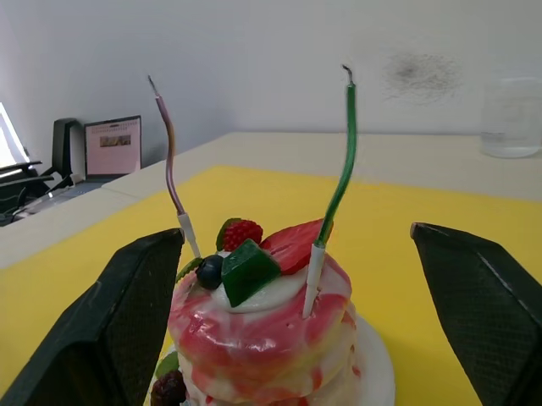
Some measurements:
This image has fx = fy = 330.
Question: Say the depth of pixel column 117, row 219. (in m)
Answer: 0.44 meters, roughly.

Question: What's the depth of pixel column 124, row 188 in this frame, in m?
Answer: 0.61 meters, roughly.

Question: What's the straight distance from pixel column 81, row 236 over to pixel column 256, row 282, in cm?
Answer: roughly 36 centimeters

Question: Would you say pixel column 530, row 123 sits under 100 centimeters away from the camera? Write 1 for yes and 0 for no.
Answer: 1

